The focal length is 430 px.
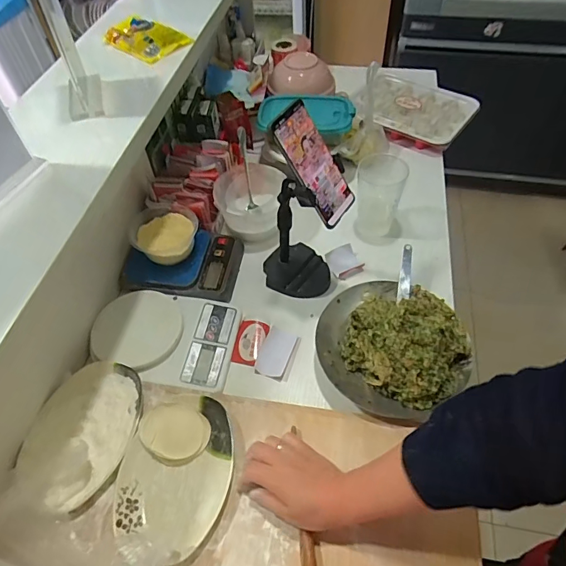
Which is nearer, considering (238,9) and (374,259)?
(374,259)

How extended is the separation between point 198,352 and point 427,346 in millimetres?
340

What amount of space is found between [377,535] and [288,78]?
0.874 meters

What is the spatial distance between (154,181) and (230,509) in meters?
0.591

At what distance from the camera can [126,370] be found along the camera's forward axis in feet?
2.071

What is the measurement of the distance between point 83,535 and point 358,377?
0.402 meters

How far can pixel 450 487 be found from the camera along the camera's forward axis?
391mm

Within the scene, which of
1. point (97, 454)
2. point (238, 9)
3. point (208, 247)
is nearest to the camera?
point (97, 454)

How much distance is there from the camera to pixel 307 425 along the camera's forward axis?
586 millimetres

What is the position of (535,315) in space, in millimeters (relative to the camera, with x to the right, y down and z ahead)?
(960, 124, 1642)

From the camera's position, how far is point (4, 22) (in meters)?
1.682

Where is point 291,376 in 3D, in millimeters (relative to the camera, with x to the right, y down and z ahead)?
(12, 144, 660)

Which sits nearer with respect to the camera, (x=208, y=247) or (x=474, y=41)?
(x=208, y=247)

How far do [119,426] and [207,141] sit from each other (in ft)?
1.931

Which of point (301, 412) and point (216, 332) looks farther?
point (216, 332)

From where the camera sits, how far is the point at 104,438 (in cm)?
57.6

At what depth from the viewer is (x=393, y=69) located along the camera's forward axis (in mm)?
1172

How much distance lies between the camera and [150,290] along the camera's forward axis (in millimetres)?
725

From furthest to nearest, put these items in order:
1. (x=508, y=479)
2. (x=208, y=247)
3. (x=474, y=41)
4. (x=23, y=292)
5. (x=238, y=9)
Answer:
(x=474, y=41)
(x=238, y=9)
(x=208, y=247)
(x=23, y=292)
(x=508, y=479)

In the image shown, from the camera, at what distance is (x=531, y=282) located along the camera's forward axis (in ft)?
5.614

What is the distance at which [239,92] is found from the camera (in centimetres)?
98.3

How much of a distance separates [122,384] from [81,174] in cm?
29.8

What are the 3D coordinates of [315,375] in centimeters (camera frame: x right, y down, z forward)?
(4.9, 14.0, 65.2)
